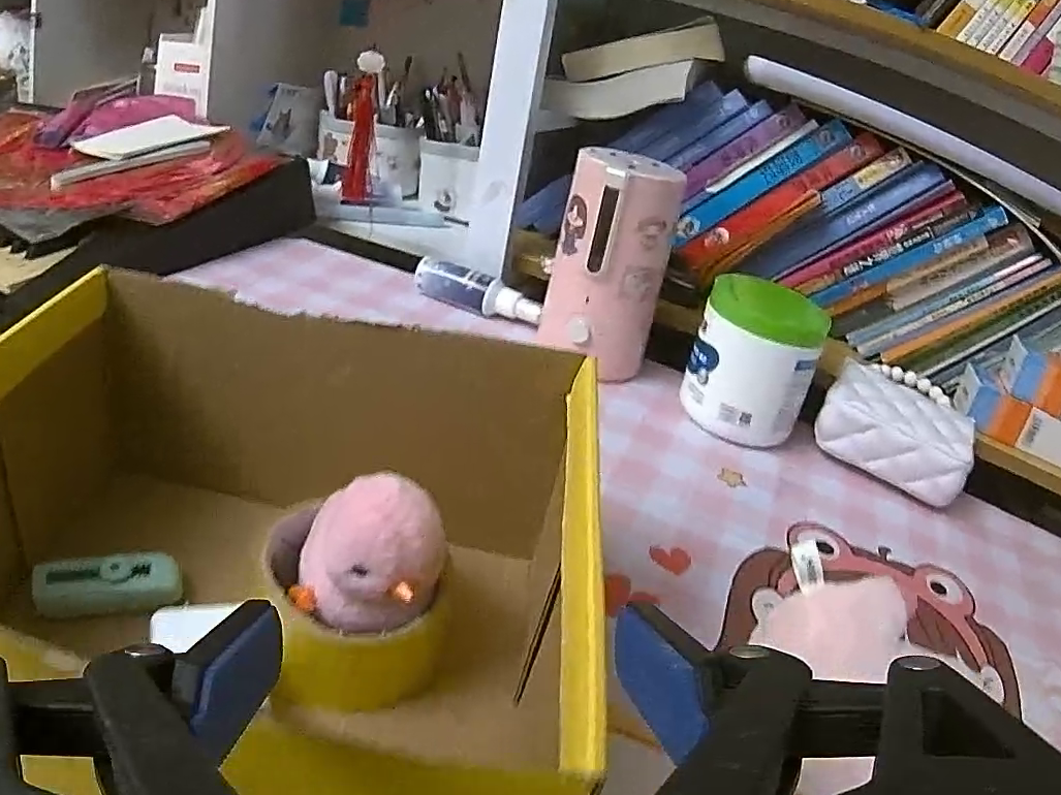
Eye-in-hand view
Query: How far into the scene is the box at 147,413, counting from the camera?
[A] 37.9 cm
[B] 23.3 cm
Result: A
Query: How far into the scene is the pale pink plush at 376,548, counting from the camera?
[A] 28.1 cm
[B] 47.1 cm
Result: A
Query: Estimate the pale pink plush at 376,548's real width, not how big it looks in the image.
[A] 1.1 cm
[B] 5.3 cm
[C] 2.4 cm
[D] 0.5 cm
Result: B
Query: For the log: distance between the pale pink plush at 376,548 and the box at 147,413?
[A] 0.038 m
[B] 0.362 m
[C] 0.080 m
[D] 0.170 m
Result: D
